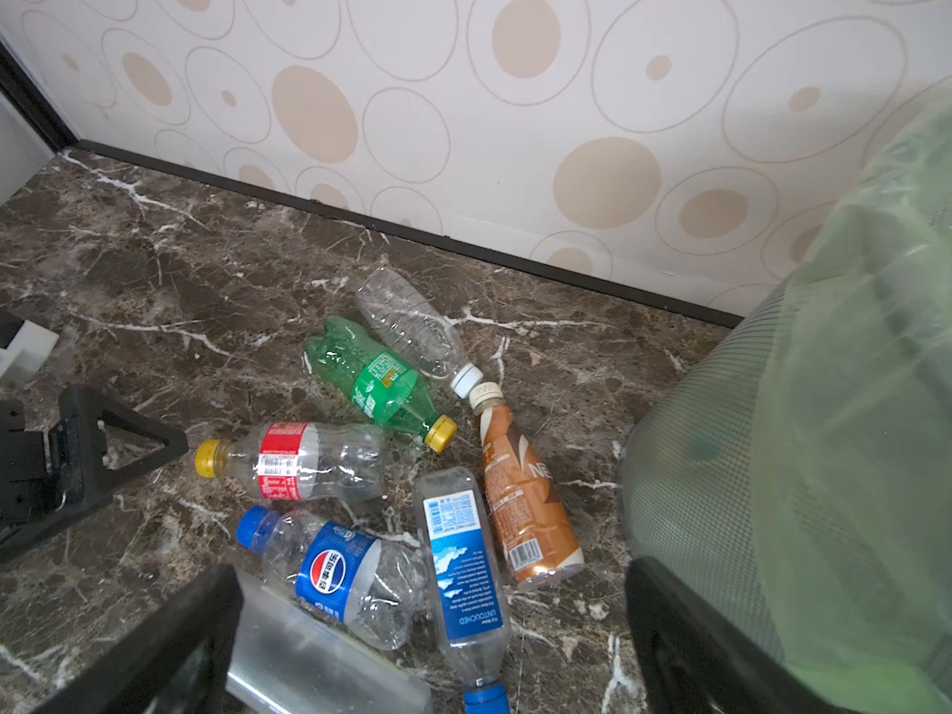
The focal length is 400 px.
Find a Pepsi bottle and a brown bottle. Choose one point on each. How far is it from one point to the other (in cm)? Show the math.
Pepsi bottle: at (347, 573), depth ~ 28.9 cm
Brown bottle: at (534, 529), depth ~ 30.2 cm
Difference in the image plane ~ 14.1 cm
Depth difference = 30.2 - 28.9 = 1.3 cm
Distance = sqrt(difference in the image plane**2 + depth difference**2) = sqrt(14.1**2 + 1.3**2) = 14.2 cm
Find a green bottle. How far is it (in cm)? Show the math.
Position in the image: (351, 360)
Edges: (323, 335), (449, 441)
Size in the image = sqrt((449 - 323)**2 + (441 - 335)**2) = 165 px
True size ~ 15.0 cm
Depth = focal length * true size / size in the image = 400 * 15.0 / 165 = 36.4 cm
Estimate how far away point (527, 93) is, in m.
0.38
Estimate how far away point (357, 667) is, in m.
0.27
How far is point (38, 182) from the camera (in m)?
0.54
